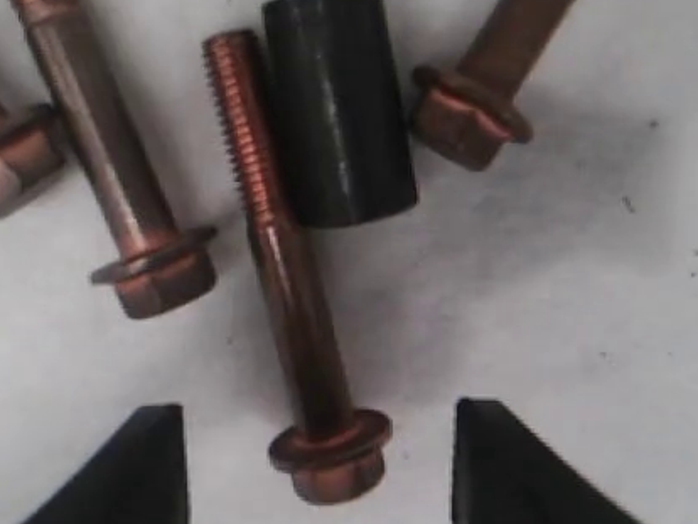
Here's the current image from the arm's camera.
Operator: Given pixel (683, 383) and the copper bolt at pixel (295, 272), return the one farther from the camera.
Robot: pixel (683, 383)
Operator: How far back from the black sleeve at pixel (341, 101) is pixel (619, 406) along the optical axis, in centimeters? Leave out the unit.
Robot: 3.6
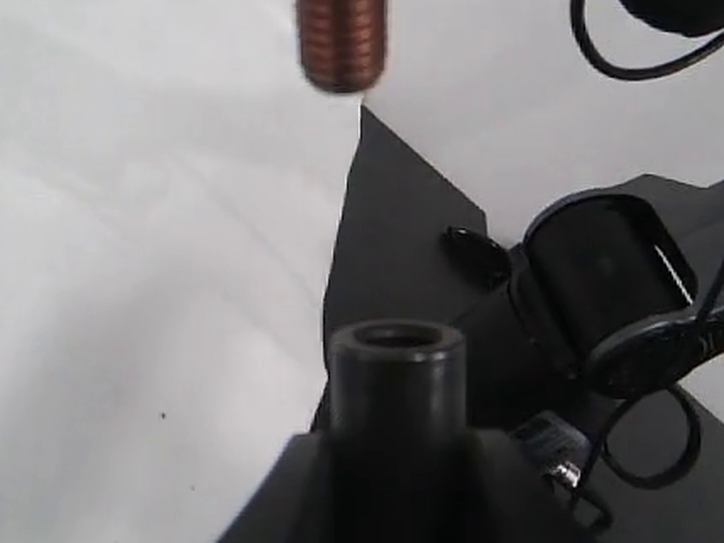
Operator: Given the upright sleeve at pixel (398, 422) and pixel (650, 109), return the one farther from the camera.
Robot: pixel (650, 109)
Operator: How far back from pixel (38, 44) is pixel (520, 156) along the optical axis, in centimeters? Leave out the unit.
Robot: 30.5
